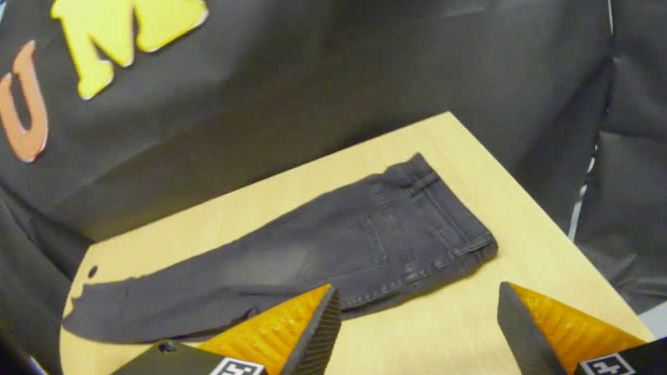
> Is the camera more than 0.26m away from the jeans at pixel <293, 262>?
yes
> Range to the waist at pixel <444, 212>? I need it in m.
about 0.333m
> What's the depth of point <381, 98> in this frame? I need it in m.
about 0.535m
